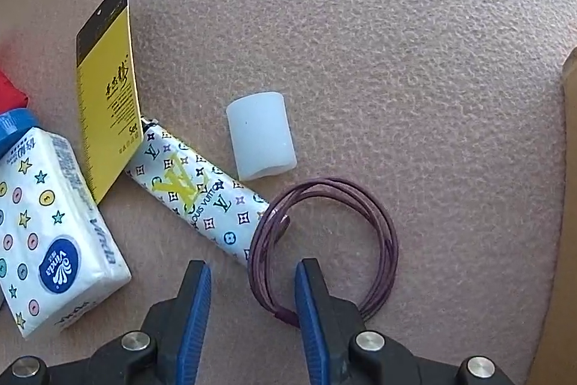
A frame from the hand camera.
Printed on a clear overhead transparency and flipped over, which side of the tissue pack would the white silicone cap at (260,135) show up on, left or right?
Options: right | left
left
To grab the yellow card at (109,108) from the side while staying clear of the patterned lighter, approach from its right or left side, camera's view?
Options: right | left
left
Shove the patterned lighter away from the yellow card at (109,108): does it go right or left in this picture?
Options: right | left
right
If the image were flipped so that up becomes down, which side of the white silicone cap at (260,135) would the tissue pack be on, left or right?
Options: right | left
left
